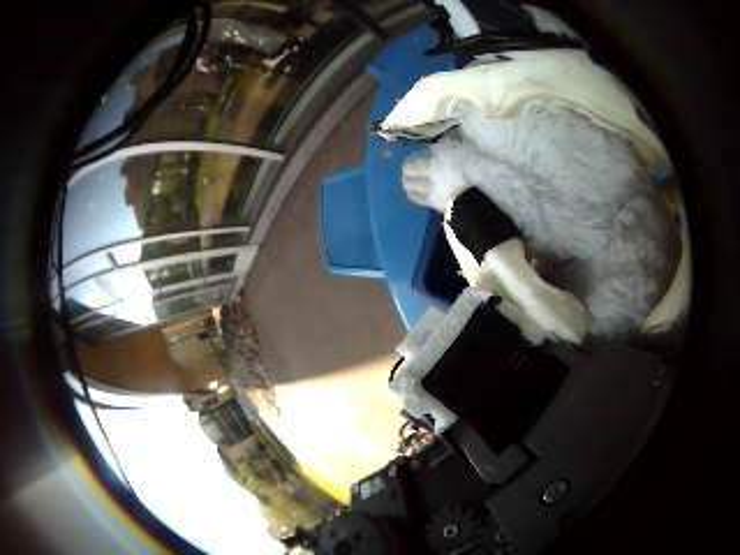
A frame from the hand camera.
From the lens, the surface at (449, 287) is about 7 in away.
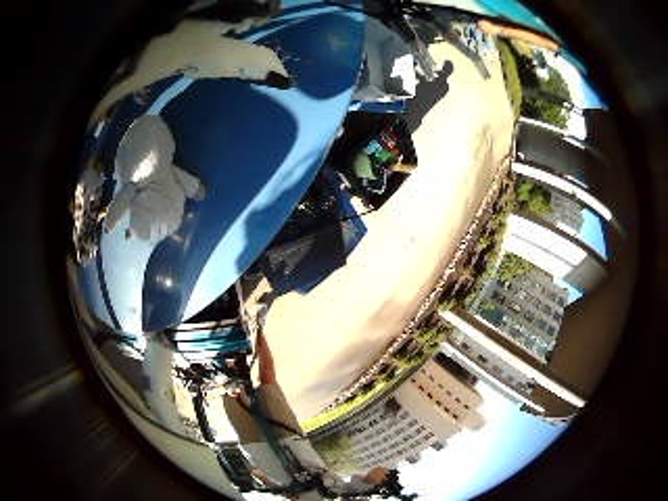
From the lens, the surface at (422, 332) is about 159 in away.
